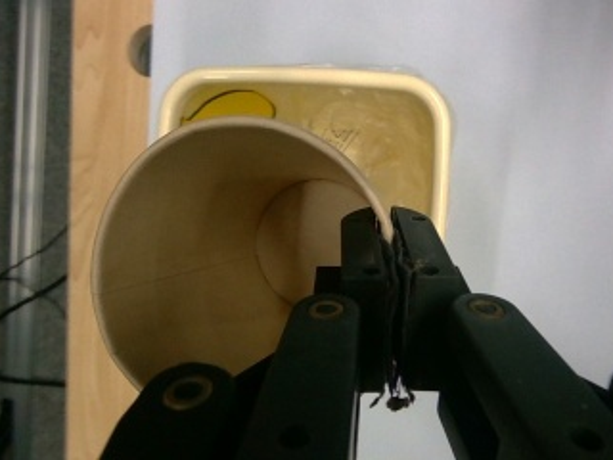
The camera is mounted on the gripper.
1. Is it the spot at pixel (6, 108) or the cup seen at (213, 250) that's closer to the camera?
The cup seen at (213, 250).
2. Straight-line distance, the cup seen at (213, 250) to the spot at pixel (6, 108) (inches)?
Approximately 52.7 in.
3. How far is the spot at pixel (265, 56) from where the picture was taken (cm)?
Approximately 37.2 cm.
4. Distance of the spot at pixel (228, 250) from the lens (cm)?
Approximately 16.7 cm.
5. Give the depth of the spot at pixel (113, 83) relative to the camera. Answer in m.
Approximately 0.428 m.
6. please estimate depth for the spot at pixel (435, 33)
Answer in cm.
Approximately 33.8 cm.
